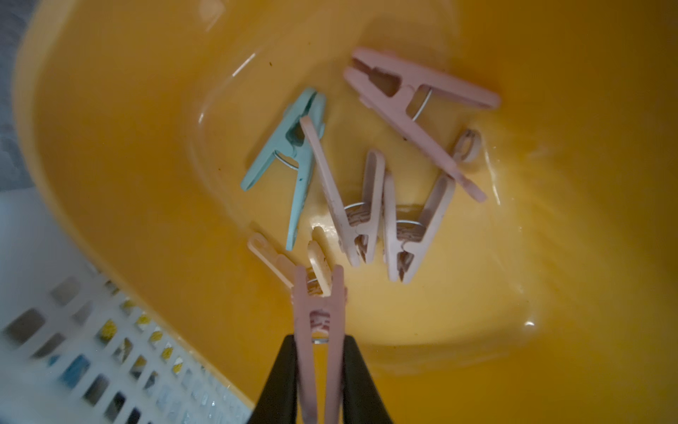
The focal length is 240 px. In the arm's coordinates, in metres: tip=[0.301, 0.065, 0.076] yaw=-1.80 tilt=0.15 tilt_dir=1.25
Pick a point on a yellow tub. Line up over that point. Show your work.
Yellow tub: at (147, 147)
Spot straight below the gripper: (339, 259)
Offset right in the picture ≈ -0.082 m
Offset up in the picture ≈ 0.066 m
Picture right, in the arm's axes = (cos(yaw), sin(yaw)) = (cos(-1.80), sin(-1.80)) = (-0.227, -0.974)
Picture up, in the arm's axes = (-sin(yaw), cos(yaw)) = (0.974, -0.227)
Move = offset right × picture right + offset up × picture up = -0.082 × (-0.227, -0.974) + 0.066 × (0.974, -0.227) = (0.083, 0.065) m
Goal = tip + move = (0.301, 0.065) + (0.083, 0.065) = (0.384, 0.130) m
Distance to move = √(0.083² + 0.065²) = 0.105 m
Lined up already (within 0.02 m)? 0.105 ≥ 0.02, so no
